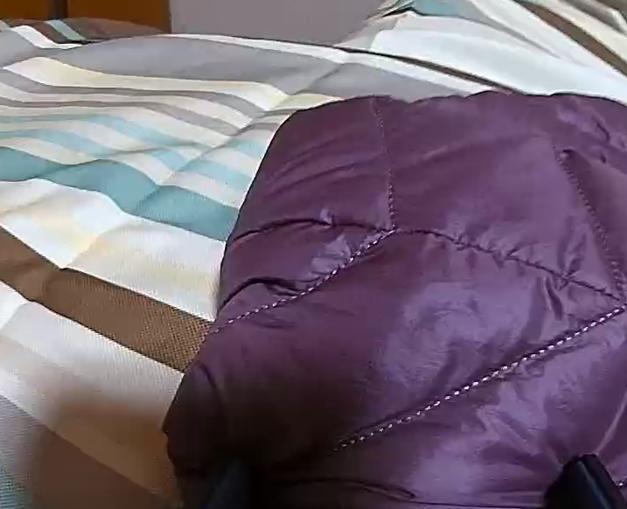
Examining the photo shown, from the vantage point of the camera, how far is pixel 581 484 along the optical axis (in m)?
0.085

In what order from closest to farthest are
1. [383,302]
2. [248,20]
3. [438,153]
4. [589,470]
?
[589,470], [383,302], [438,153], [248,20]

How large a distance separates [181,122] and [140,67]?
0.087 metres

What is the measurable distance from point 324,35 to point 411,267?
1.247 metres

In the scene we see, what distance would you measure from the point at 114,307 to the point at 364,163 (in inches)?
3.39

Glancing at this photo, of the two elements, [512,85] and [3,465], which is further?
[512,85]

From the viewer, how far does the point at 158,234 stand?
0.183 m

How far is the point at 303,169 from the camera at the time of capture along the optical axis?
0.504 feet

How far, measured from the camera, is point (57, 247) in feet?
0.590

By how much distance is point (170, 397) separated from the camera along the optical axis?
0.136 meters

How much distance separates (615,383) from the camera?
0.332 ft

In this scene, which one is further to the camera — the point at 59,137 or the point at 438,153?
the point at 59,137

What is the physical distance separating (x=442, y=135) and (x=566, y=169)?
39 millimetres

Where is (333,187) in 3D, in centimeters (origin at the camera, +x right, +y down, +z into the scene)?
(0.5, -1.8, 14.3)

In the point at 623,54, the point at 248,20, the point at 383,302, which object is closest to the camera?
the point at 383,302

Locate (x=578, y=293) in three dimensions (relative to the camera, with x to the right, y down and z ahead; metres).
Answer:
(0.060, 0.008, 0.113)

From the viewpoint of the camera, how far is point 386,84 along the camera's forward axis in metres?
0.268

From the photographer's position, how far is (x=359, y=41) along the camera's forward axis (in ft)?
1.222

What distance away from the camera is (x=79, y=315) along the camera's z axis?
0.518 feet

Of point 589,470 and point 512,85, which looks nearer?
point 589,470

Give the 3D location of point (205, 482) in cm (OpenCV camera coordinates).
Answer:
(-2.1, 4.1, 9.4)

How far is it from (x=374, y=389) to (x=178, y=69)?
243 mm

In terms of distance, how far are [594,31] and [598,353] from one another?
467 mm
